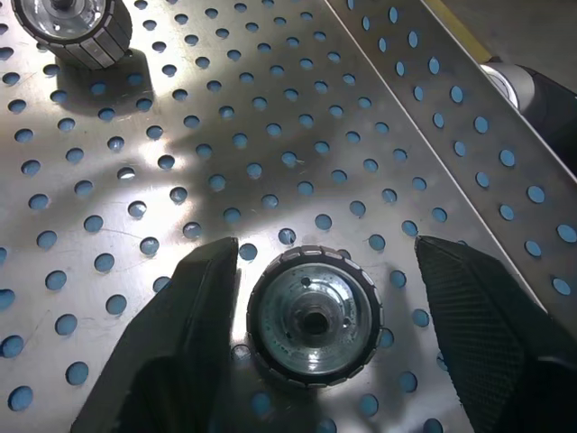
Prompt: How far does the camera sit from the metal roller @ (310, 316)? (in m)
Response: In camera coordinates, the metal roller @ (310, 316) has a depth of 0.093 m.

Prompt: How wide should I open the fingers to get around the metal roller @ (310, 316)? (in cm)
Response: Edge to edge, the metal roller @ (310, 316) spans 3.6 cm.

